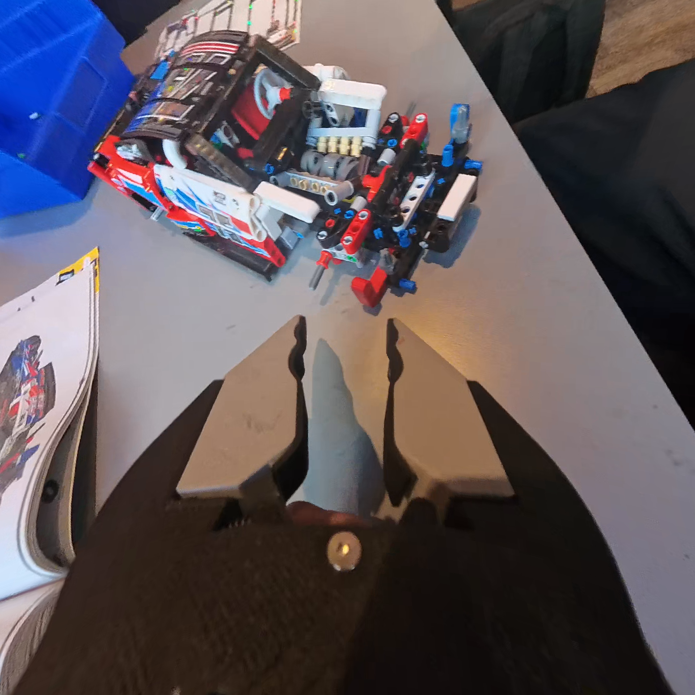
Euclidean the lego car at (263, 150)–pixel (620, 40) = 1.441m.
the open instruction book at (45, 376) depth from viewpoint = 0.241m.
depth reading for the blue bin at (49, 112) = 0.275m.
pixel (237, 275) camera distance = 0.208m.
